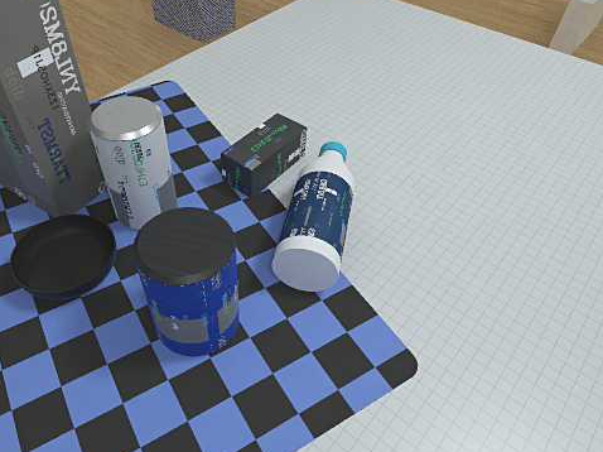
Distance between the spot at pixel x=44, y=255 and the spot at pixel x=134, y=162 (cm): 14 centimetres
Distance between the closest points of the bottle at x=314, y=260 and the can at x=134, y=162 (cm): 12 centimetres
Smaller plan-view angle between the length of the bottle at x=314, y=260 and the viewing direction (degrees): 7 degrees
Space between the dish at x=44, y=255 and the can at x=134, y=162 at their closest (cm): 2 centimetres
